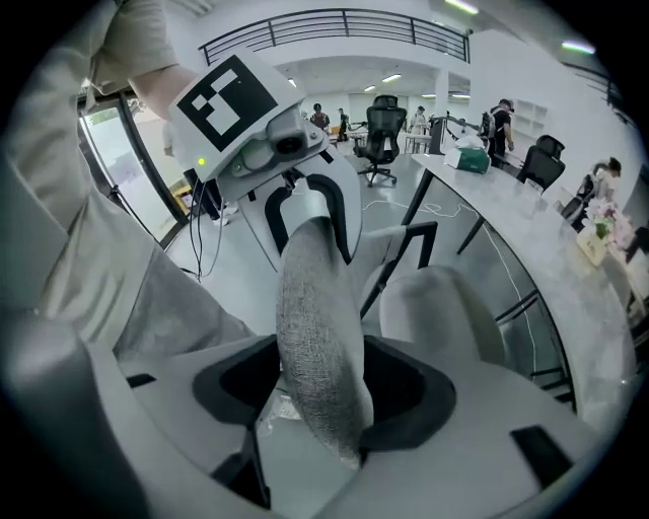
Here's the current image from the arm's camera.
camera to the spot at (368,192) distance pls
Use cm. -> 192.3 cm
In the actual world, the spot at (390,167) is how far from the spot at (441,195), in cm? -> 125.6 cm
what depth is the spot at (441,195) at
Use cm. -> 175.0 cm
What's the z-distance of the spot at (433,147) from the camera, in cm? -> 255.0 cm
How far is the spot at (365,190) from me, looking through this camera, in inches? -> 77.7 in
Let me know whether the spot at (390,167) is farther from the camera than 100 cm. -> Yes
